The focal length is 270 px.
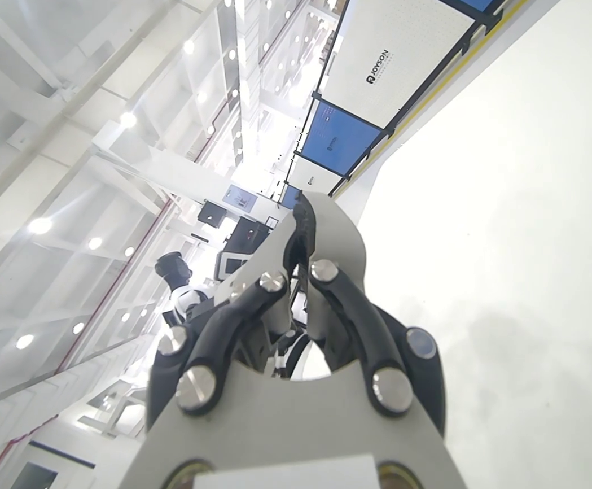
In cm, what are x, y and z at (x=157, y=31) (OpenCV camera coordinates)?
(-323.8, -501.9, 546.3)

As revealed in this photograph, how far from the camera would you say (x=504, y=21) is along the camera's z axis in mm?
1426

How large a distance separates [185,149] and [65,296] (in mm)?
5226

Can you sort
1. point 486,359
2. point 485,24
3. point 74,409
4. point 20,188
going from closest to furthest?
point 486,359, point 485,24, point 20,188, point 74,409

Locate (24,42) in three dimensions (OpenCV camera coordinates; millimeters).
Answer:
(-4931, -3679, 4280)

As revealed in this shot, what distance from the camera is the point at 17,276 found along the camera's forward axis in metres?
5.75

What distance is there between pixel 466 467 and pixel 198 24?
8.07 metres

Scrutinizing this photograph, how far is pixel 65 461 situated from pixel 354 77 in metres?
10.06

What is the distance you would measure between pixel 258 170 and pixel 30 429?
28.579 ft

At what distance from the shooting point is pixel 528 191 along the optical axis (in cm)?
22.1

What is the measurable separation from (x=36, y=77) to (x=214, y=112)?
13.583 ft

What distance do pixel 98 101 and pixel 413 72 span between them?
21.753 ft

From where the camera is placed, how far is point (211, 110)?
7.76m

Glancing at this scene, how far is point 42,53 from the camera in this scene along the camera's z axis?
460.3 cm

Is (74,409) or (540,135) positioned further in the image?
(74,409)

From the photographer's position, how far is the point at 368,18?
1.84m

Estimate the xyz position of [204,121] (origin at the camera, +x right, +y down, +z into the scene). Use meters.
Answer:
(-2.866, -3.995, 7.765)

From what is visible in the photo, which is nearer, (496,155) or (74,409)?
(496,155)

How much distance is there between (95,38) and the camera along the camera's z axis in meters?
5.14

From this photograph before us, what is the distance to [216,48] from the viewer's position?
6577 mm

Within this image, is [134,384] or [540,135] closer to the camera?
[540,135]

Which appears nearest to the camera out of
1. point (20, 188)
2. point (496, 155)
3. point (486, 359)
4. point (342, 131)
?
point (486, 359)

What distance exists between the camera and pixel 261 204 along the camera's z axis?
5.75 m
